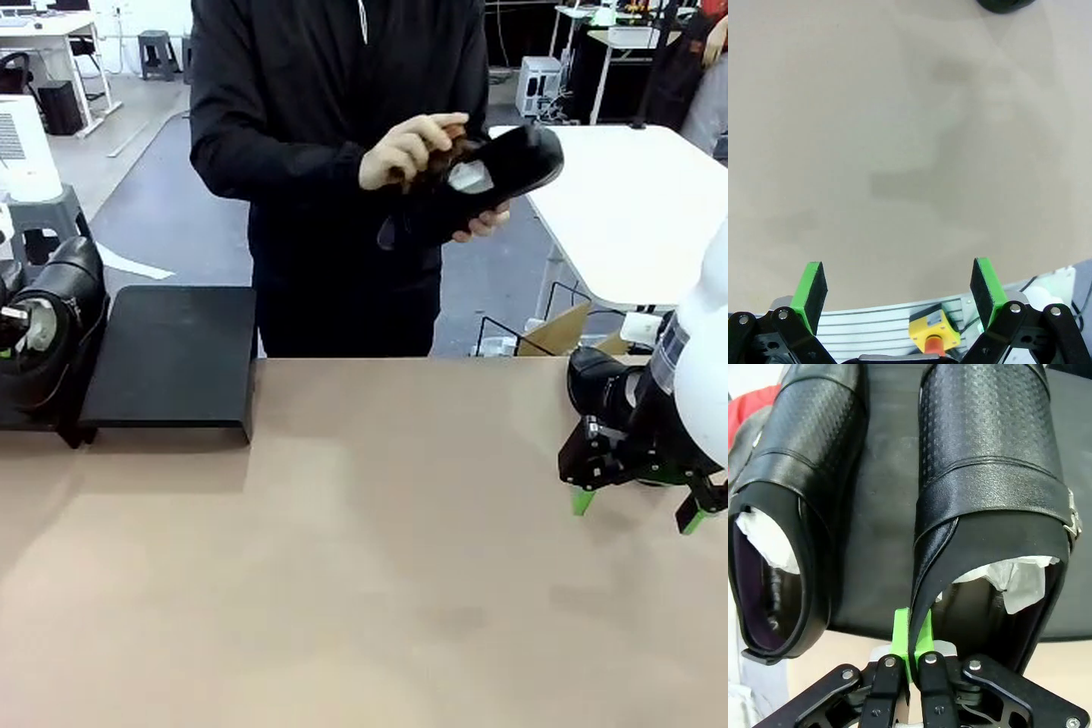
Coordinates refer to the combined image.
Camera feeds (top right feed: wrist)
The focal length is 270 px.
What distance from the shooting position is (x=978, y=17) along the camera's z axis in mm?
239

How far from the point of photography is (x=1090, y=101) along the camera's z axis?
25.9 cm

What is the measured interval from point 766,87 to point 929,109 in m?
0.177

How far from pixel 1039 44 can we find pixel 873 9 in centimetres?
17.6

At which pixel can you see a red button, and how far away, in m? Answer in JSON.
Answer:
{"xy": [934, 346], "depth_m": 0.428}

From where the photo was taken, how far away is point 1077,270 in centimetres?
133.1

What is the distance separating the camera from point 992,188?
0.950 feet

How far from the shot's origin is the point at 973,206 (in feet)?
0.968

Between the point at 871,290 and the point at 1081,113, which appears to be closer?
the point at 1081,113

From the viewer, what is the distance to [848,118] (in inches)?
10.62

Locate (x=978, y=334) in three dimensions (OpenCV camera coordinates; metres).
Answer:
(0.142, 0.307, 0.485)

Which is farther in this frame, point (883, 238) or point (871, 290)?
point (871, 290)

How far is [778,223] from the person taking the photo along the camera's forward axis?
0.996 feet

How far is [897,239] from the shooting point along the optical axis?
1.007 feet

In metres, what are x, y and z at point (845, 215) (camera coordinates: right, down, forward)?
(-0.071, 0.037, 0.299)

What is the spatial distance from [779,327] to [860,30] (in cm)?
26.2

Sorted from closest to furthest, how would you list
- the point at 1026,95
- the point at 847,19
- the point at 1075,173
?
the point at 847,19 < the point at 1026,95 < the point at 1075,173

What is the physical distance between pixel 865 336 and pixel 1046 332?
21.65 inches
